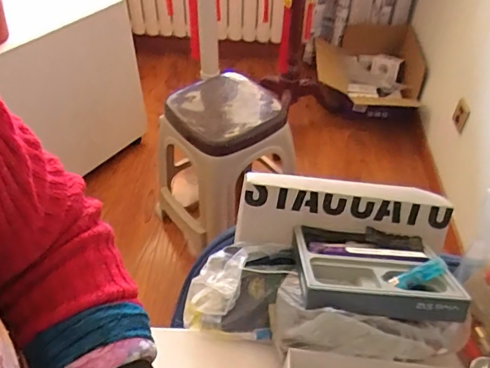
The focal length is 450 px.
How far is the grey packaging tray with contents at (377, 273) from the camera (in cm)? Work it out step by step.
Opposite edges: (297, 268), (466, 290)
Actual size: about 21.7 cm
Size in pixels = sqrt((466 - 297)^2 + (290 - 268)^2) = 170 px
Depth = focal length * actual size / size in pixels = 450 * 21.7 / 170 = 57.4 cm
